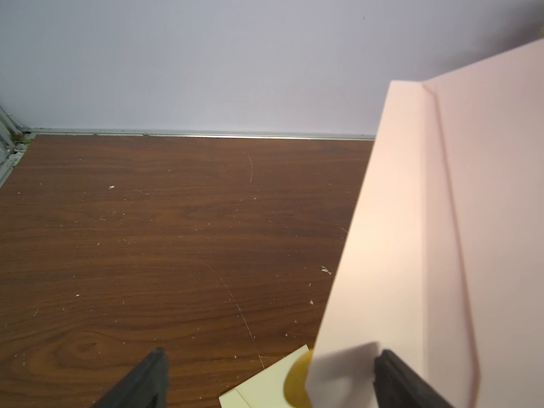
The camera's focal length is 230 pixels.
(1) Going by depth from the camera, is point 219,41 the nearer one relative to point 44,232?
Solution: No
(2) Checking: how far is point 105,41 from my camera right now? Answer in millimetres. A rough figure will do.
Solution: 402
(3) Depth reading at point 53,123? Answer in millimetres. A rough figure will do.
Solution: 469
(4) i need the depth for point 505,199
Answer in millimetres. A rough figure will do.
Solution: 97
